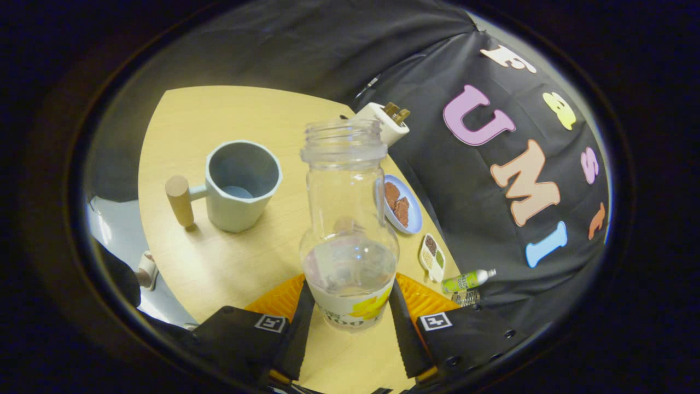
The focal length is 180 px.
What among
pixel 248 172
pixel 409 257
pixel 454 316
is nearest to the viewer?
pixel 454 316

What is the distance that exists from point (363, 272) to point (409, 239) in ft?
1.319

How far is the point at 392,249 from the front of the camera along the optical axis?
102 millimetres

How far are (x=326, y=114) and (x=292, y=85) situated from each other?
23.1cm

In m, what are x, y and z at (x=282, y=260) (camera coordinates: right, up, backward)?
(-0.102, -0.092, -0.232)

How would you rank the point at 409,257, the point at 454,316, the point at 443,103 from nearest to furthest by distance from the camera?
the point at 454,316 < the point at 409,257 < the point at 443,103

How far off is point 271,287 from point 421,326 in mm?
207

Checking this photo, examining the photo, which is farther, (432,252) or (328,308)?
(432,252)

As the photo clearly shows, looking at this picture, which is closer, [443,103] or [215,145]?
[215,145]

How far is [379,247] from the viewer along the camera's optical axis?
0.096 metres

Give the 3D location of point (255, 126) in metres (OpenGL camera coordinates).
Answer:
(-0.227, 0.206, -0.330)

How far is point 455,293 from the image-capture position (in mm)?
481

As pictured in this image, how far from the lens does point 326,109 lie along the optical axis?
61.1 centimetres

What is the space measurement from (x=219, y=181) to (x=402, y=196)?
503 mm

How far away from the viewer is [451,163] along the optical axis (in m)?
0.701

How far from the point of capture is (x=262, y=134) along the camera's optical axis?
33.3 cm

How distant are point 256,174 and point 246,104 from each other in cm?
33.0

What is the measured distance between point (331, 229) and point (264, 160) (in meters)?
0.161

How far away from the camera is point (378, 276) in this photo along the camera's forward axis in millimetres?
93

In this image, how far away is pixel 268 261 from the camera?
0.712 feet

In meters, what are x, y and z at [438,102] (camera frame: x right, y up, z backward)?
(0.403, 0.553, -0.649)

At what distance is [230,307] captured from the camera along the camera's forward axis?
0.065 m

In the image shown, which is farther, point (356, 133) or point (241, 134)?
point (241, 134)
